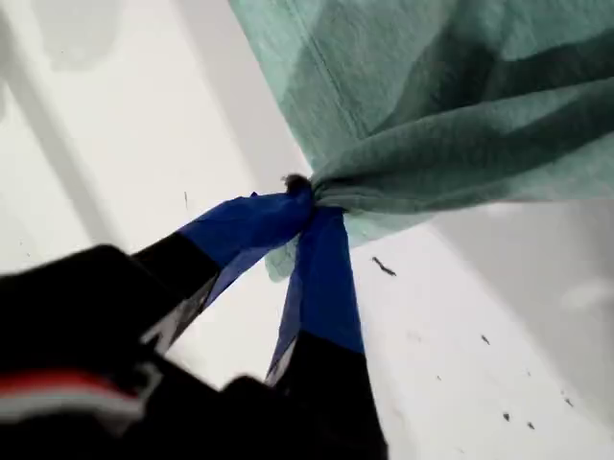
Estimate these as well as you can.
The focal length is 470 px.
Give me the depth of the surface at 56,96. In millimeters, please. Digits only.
240
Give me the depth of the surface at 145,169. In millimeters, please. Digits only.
234
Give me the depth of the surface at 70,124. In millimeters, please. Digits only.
246
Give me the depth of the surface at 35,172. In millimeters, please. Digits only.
293
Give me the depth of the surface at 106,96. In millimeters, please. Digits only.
221
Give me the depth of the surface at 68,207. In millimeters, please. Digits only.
296
